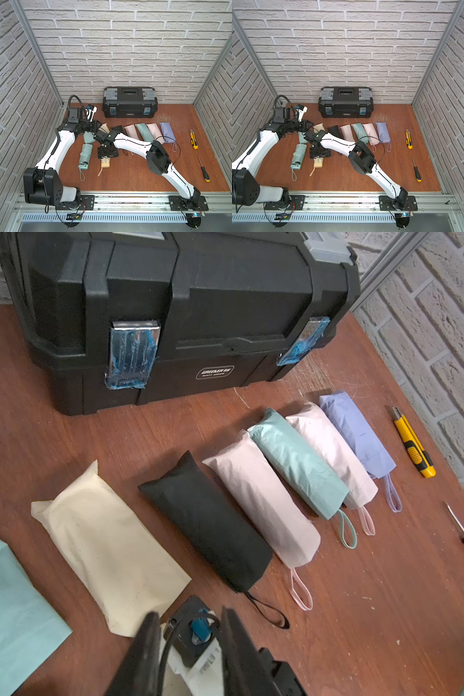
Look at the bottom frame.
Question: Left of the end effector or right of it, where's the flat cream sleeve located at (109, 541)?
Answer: Left.

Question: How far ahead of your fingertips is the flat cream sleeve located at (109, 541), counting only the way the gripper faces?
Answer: Approx. 5.9 inches.

